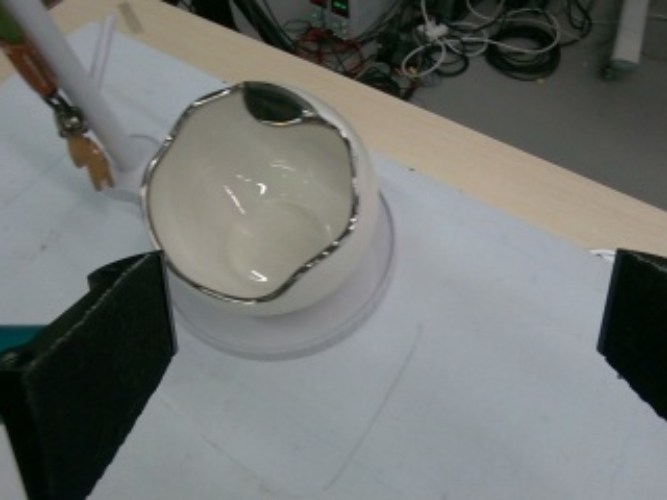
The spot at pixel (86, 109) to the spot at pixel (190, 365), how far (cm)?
About 18.6 cm
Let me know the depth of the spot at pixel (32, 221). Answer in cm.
About 35.9 cm
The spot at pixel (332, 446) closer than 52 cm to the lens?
Yes
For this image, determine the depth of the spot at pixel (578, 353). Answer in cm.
About 28.3 cm
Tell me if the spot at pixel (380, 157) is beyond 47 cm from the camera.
No
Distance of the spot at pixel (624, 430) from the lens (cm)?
About 26.0 cm
